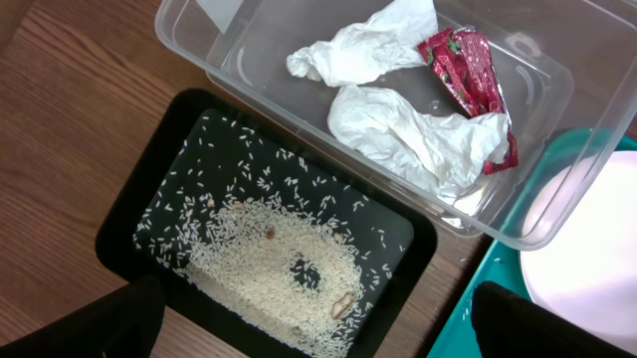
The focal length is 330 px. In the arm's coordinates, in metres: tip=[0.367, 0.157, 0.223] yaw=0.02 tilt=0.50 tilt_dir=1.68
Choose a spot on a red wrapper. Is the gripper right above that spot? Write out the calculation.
Red wrapper: pixel (456, 53)
Spot straight below the gripper: (329, 223)
Offset right in the picture: about 0.110 m
Offset up in the picture: about 0.155 m
Picture right, in the arm's axes = (cos(yaw), sin(yaw)) = (cos(0.02), sin(0.02)) = (1.000, 0.020)
Picture up, in the arm's axes = (-sin(yaw), cos(yaw)) = (-0.020, 1.000)
Move = offset right * picture right + offset up * picture up = 0.110 * (1.000, 0.020) + 0.155 * (-0.020, 1.000) = (0.107, 0.157) m
New position = tip + move = (0.367, 0.157) + (0.107, 0.157) = (0.474, 0.314) m
Length of the move = sqrt(0.107^2 + 0.157^2) = 0.190 m
Lined up (within 0.02 m)? 0.190 >= 0.02, so no
